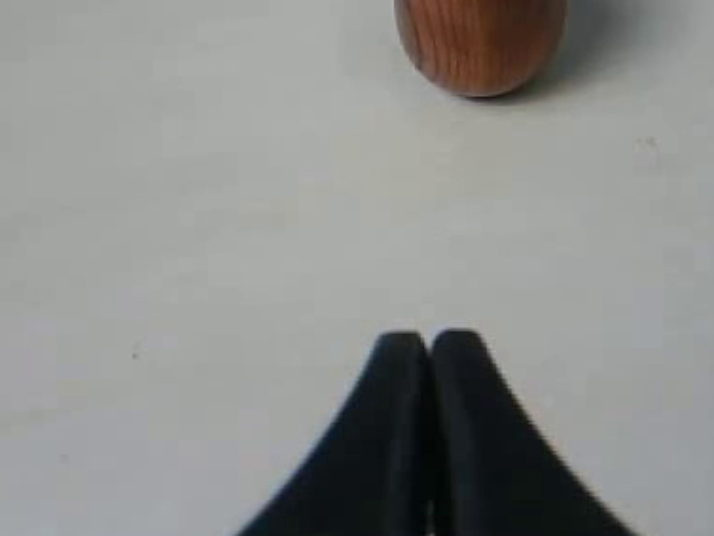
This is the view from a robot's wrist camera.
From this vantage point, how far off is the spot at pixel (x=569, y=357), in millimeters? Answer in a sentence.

The spot at pixel (x=569, y=357) is at a depth of 361 millimeters.

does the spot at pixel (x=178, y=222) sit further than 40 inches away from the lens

No.

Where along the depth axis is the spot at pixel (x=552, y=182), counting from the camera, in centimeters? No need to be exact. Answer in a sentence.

From where the picture was taken, the spot at pixel (x=552, y=182) is about 40 centimeters away.

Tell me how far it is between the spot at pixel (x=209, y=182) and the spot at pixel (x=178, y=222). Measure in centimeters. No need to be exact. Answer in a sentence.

From the spot at pixel (x=209, y=182) to the spot at pixel (x=178, y=222) it is 2 centimeters.

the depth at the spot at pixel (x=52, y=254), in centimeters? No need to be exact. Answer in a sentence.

Along the camera's viewing axis, the spot at pixel (x=52, y=254) is 40 centimeters out.

